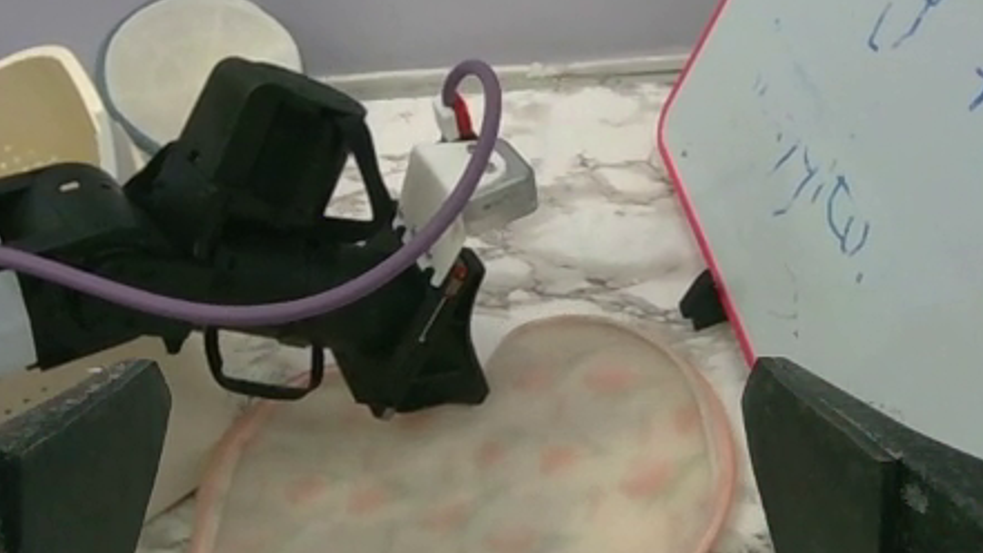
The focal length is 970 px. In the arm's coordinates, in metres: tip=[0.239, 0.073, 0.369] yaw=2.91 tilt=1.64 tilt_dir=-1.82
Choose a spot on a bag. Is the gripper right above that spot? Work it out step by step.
Bag: at (478, 473)
Where the gripper would land: below the image
Offset right in the image ≈ -0.099 m
Offset up in the image ≈ 0.208 m
Image right, in the arm's axes = (cos(yaw), sin(yaw)) = (cos(2.91), sin(2.91)) = (-0.973, 0.230)
Image up, in the arm's axes = (-sin(yaw), cos(yaw)) = (-0.230, -0.973)
Move = offset right × image right + offset up × image up = -0.099 × (-0.973, 0.230) + 0.208 × (-0.230, -0.973) = (0.048, -0.225) m
Goal = tip + move = (0.239, 0.073) + (0.048, -0.225) = (0.287, -0.152) m
Length of the move = √(0.048² + (-0.225)²) = 0.230 m
Lined up (within 0.02 m)? 0.230 ≥ 0.02, so no
